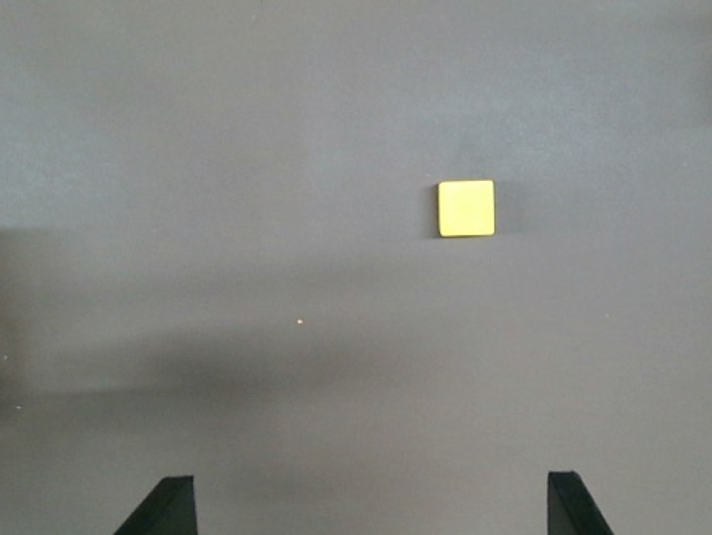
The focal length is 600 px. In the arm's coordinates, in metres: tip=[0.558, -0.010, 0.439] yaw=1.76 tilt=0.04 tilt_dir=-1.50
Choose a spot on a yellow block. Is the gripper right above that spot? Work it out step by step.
Yellow block: pixel (467, 198)
Where the gripper would land: (412, 277)
Offset right in the image ≈ 0.053 m
Offset up in the image ≈ 0.078 m
Image right, in the arm's axes = (cos(yaw), sin(yaw)) = (cos(1.76), sin(1.76)) = (-0.188, 0.982)
Image up, in the arm's axes = (-sin(yaw), cos(yaw)) = (-0.982, -0.188)
Move = offset right · image right + offset up · image up = 0.053 · (-0.188, 0.982) + 0.078 · (-0.982, -0.188) = (-0.087, 0.037) m
Goal = tip + move = (0.558, -0.010) + (-0.087, 0.037) = (0.471, 0.027) m
Distance to move = √((-0.087)² + 0.037²) = 0.095 m
Lined up (within 0.02 m)? 0.095 ≥ 0.02, so no
